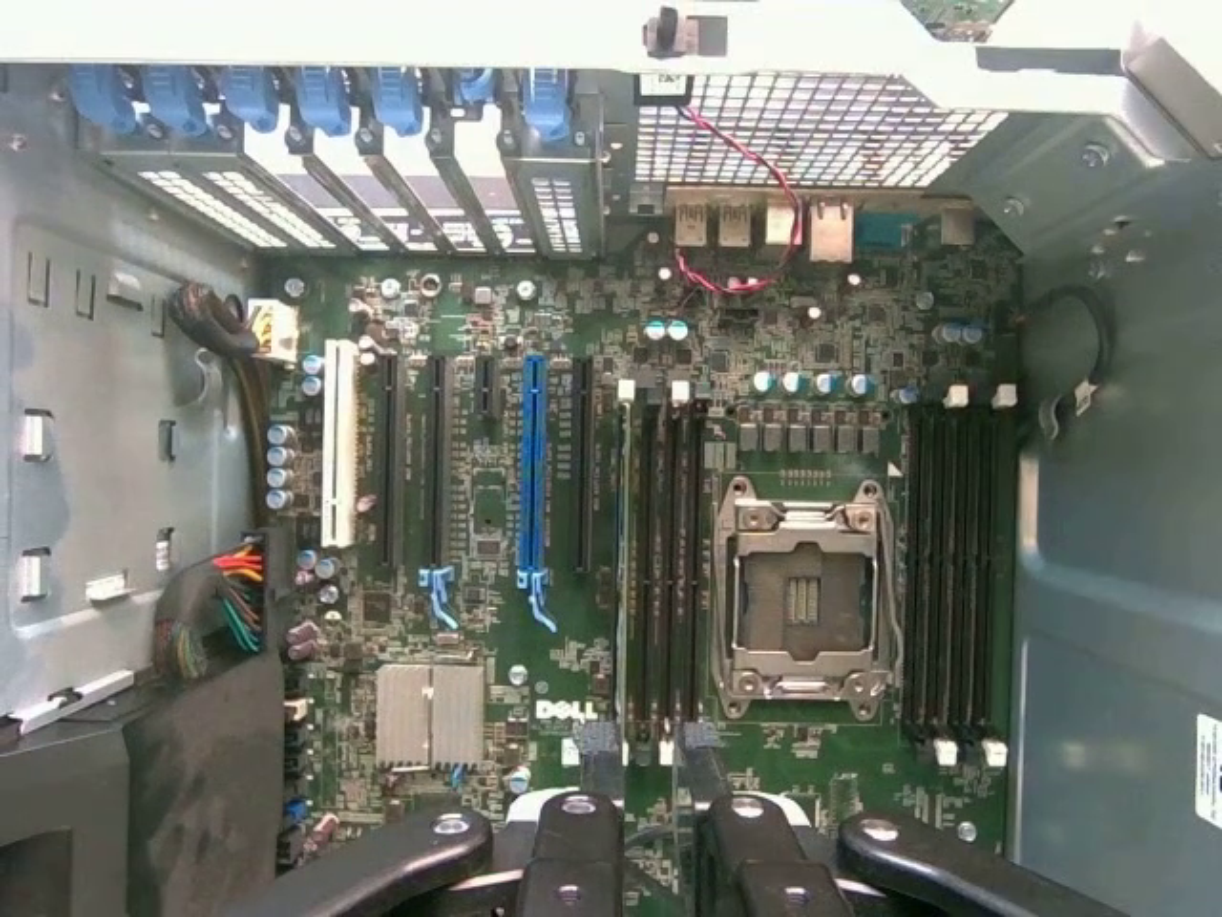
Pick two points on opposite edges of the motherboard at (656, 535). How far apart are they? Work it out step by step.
Real size ≈ 30.8 cm
Edges: (299, 539), (1011, 533)
Apparent size = √((1011 − 299)² + (539 − 533)²) = 712 px
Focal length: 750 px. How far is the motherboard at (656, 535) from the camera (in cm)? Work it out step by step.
Depth = focal length × real size / apparent size = 750 × 30.8 / 712 = 32.4 cm
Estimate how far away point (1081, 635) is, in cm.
28.0
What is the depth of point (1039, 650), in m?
0.306
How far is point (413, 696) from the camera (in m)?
0.316
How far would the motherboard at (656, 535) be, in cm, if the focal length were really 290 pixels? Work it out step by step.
Depth = focal length × real size / apparent size = 290 × 30.8 / 712 = 12.5 cm
